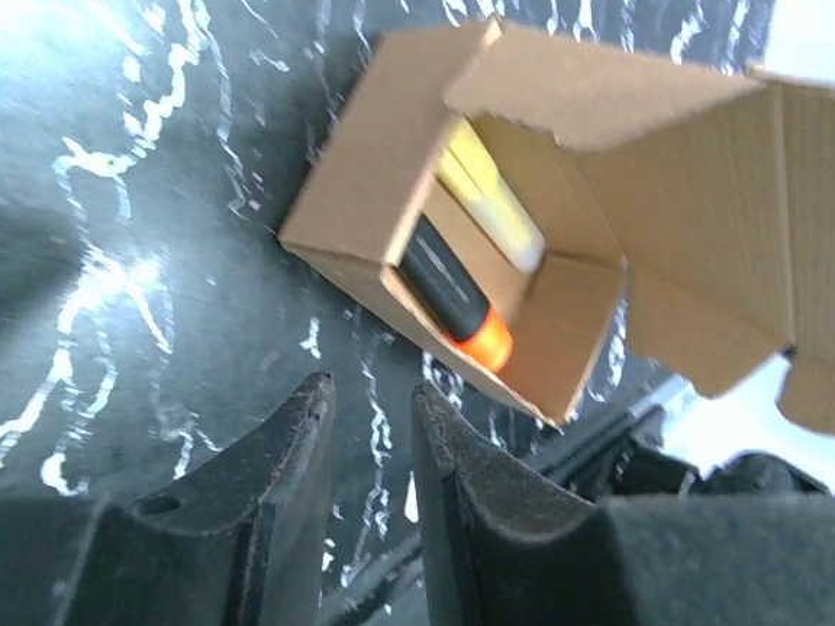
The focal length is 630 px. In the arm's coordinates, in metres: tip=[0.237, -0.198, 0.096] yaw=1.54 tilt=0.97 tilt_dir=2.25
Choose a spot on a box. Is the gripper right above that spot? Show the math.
Box: at (386, 200)
Going straight down, the gripper lands at: (182, 317)
Error right in the image ≈ 0.049 m
Error up in the image ≈ 0.037 m
Image right, in the arm's axes = (cos(yaw), sin(yaw)) = (cos(1.54), sin(1.54)) = (0.031, 1.000)
Image up, in the arm's axes = (-sin(yaw), cos(yaw)) = (-1.000, 0.031)
Move = error right * image right + error up * image up = 0.049 * (0.031, 1.000) + 0.037 * (-1.000, 0.031) = (-0.035, 0.050) m
Goal = tip + move = (0.237, -0.198) + (-0.035, 0.050) = (0.202, -0.148) m
Distance to move = sqrt((-0.035)^2 + 0.050^2) = 0.061 m
Lined up (within 0.02 m)? 0.061 >= 0.02, so no
